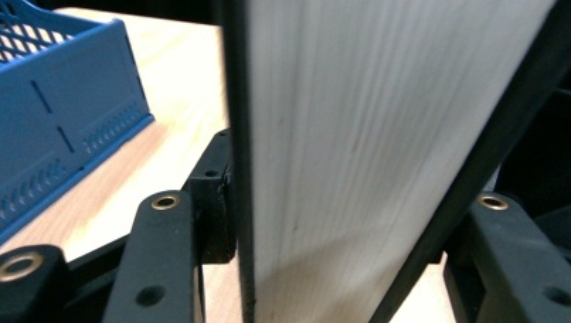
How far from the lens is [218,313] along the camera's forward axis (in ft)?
0.577

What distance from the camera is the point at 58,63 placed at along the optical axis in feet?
0.669

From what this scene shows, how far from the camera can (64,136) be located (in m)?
0.224

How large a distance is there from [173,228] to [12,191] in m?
0.202

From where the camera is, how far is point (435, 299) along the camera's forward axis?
7.33 inches

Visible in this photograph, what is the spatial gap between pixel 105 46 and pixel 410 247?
0.256 m

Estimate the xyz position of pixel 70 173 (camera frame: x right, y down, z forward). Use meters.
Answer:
(-0.164, 0.009, 0.235)

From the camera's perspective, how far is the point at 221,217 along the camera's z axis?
83 millimetres

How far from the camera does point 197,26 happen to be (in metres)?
0.494

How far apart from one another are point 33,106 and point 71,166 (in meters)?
0.054

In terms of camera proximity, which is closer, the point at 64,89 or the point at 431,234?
the point at 431,234

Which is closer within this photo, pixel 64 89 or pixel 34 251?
pixel 34 251

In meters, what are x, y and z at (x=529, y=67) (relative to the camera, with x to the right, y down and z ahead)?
(0.033, -0.013, 0.041)

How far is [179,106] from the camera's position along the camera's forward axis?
326 mm

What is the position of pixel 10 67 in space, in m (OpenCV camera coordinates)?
(-0.160, -0.055, 0.180)

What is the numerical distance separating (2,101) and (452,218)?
0.776ft

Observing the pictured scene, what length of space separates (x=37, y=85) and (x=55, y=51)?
0.025m

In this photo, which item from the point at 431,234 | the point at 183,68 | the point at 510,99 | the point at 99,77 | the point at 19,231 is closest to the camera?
the point at 510,99

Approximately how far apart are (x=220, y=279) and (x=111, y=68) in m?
0.185

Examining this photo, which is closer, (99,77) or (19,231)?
(19,231)

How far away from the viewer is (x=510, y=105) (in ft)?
0.148

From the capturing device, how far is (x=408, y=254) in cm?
7.2

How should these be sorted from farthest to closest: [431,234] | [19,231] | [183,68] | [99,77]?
[183,68] > [99,77] > [19,231] > [431,234]
